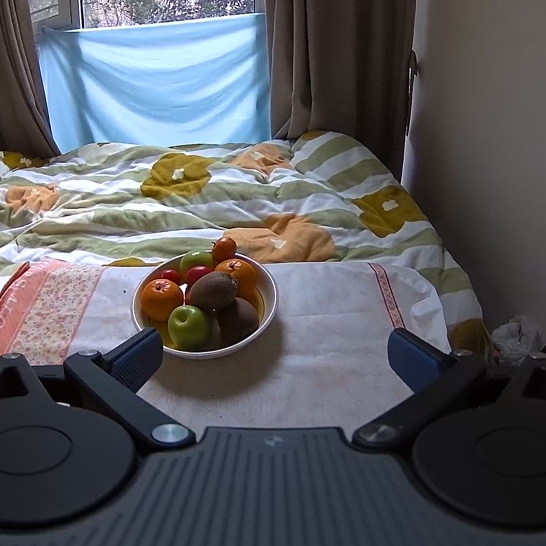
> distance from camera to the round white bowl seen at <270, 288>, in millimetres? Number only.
479
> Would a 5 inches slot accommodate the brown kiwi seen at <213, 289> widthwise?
Yes.
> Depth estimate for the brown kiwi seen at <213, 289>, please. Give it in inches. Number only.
16.3
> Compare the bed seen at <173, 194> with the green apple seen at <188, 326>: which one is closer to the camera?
green apple
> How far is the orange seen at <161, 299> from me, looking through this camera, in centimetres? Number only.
43.7
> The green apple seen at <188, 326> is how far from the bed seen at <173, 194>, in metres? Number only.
0.755
